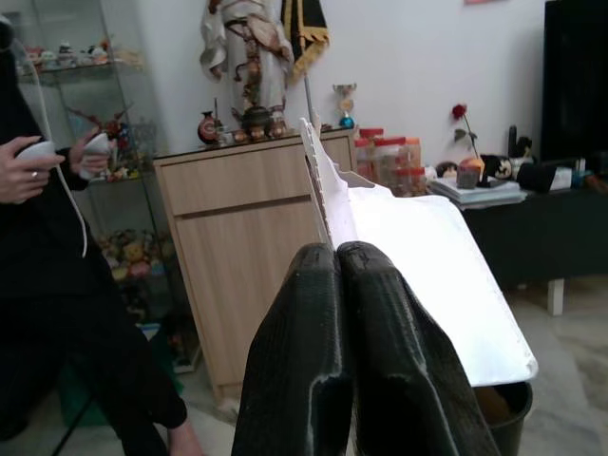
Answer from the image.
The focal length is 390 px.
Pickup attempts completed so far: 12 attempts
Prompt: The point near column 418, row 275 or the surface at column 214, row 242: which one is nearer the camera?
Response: point near column 418, row 275

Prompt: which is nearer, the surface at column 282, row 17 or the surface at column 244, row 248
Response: surface at column 244, row 248

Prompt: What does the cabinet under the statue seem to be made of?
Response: Light-coloured wood

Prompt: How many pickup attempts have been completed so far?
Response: 12 attempts

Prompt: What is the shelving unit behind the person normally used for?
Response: Displaying small collectibles

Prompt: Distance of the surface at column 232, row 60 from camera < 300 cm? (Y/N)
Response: Y

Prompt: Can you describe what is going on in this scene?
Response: Two dark gripper fingers reach into a room, with a white, flat-sided object just beyond their tips. Behind it are a wooden cabinet with a statue on top, a glass display case full of small figures, and a dark table holding various items. A person in dark clothes stands on the left holding a white controller in each hand.

